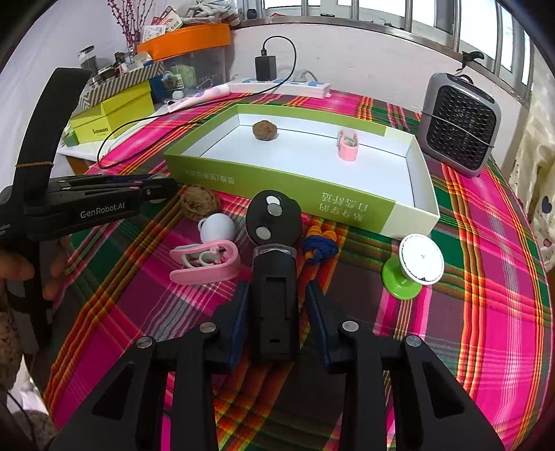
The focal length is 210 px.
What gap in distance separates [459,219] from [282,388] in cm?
22.0

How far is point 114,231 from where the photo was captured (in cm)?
16.6

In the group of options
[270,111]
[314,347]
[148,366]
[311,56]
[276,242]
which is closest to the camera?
[148,366]

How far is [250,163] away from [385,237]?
0.491ft

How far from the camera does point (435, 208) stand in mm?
122

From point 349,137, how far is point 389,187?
0.257ft

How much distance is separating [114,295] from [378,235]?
209mm

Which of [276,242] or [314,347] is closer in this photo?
[314,347]

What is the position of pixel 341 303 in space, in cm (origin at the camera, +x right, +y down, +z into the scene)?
(4.0, 4.3, 12.2)

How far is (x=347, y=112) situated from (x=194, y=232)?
1.113 feet

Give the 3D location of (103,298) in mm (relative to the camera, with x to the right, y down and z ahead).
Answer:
(-136, 52, 122)

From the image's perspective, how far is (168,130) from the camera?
30.6cm

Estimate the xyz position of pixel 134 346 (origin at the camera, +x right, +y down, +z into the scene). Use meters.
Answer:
(-0.053, 0.043, 0.059)

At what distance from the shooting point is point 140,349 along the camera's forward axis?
5.8 cm

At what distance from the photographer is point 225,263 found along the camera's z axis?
4.83 inches

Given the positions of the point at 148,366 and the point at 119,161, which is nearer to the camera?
the point at 148,366

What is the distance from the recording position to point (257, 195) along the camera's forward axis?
0.486 feet

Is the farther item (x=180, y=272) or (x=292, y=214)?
(x=292, y=214)

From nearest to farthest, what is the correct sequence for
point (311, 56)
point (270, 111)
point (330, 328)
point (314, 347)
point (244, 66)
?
point (330, 328) < point (314, 347) < point (270, 111) < point (311, 56) < point (244, 66)

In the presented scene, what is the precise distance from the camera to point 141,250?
0.151 meters

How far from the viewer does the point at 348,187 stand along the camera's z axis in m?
0.132

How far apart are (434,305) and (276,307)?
0.365 feet

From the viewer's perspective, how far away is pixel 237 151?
0.233 m
